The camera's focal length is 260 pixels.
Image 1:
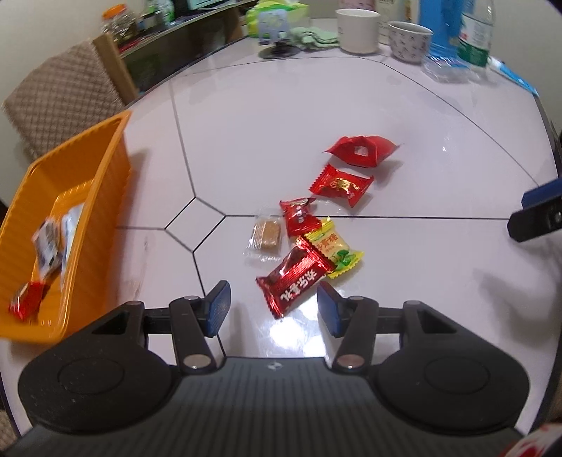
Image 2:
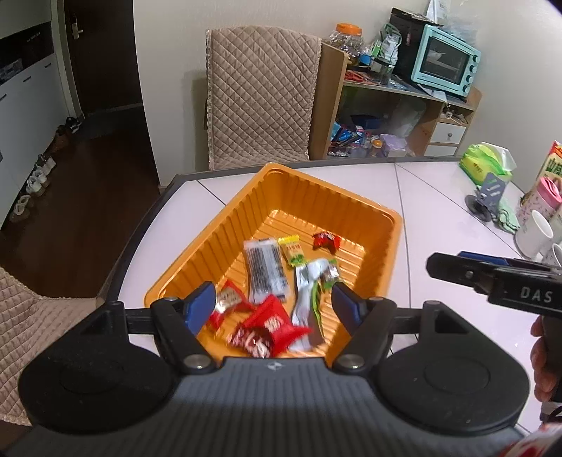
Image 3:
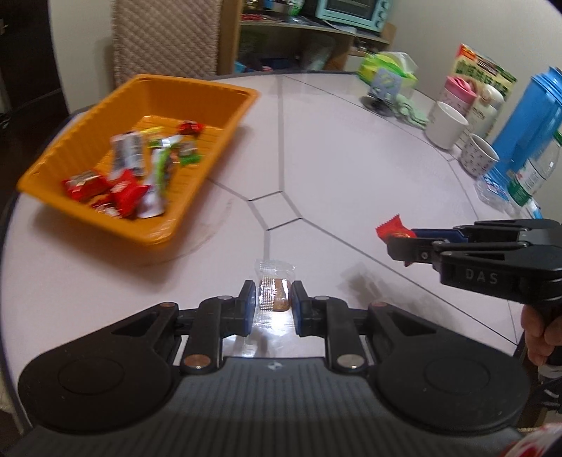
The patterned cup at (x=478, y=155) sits 41.0 cm from the camera.
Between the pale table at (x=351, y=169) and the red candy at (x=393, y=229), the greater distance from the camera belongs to the pale table.
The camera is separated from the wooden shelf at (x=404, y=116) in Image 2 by 115.9 cm.
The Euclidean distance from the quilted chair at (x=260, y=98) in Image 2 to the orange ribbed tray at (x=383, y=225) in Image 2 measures 79.0 cm.
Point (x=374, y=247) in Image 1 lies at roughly 19.4 cm from the camera.
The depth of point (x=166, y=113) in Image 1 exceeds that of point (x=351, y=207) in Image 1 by 17.4 cm.
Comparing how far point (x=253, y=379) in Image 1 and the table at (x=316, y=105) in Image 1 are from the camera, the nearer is point (x=253, y=379) in Image 1.
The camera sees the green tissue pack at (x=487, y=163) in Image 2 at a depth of 50.9 cm.
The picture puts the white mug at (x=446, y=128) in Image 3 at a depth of 44.6 cm.
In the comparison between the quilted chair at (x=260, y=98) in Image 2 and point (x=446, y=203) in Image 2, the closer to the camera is point (x=446, y=203) in Image 2.
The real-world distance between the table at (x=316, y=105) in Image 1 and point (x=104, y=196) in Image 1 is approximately 27.1 cm.
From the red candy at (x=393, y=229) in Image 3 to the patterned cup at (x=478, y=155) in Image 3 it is 41.0 cm.
